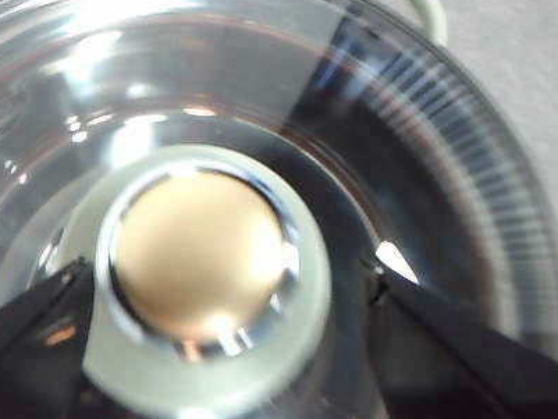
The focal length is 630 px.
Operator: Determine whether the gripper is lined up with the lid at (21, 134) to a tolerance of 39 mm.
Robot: nope
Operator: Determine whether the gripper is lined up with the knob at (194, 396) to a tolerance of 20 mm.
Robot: nope
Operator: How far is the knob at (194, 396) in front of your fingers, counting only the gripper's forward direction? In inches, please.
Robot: That'd be 0.3 in.
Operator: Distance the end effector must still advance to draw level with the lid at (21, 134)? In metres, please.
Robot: About 0.109 m, forward only.
